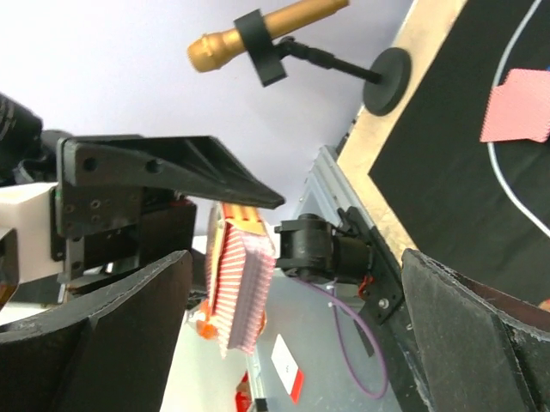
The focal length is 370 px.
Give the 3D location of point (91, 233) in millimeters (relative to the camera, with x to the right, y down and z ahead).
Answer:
(-111, 16, 232)

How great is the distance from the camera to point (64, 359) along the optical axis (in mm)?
70

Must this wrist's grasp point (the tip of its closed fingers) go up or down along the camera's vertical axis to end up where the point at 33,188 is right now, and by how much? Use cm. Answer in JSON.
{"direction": "up", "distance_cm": 3.8}

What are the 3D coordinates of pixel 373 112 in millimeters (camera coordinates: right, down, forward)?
(162, -154, 606)

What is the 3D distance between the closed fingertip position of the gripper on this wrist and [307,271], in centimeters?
35.3

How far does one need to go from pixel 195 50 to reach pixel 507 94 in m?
0.389

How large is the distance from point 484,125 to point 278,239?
298mm

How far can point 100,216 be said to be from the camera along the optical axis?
0.233 meters

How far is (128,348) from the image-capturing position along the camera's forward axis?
0.096 metres

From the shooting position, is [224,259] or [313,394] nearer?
[224,259]

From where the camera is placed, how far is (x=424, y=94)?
1.689ft

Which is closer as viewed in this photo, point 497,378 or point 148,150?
point 497,378

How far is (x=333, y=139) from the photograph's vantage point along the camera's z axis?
0.773 m

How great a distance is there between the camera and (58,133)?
0.299 m

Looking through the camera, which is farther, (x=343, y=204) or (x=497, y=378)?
(x=343, y=204)

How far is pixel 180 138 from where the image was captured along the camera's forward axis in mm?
251

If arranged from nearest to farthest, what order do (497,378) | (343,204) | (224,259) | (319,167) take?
1. (497,378)
2. (224,259)
3. (343,204)
4. (319,167)

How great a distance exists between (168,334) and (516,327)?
0.100 metres

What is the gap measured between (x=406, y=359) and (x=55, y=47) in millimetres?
673

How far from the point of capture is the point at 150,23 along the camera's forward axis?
0.586 metres

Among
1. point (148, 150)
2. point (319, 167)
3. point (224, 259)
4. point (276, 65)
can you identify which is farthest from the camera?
point (319, 167)

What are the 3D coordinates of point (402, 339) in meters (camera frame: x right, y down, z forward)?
(0.166, 0.173, 0.471)

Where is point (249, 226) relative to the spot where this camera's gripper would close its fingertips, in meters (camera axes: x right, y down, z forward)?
(-0.020, -0.017, 0.052)

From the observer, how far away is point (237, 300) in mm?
186

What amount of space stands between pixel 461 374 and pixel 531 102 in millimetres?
362

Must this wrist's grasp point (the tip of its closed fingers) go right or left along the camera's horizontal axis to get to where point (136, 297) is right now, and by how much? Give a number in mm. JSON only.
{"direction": "left", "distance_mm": 44}

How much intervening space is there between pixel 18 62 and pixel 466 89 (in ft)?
2.119
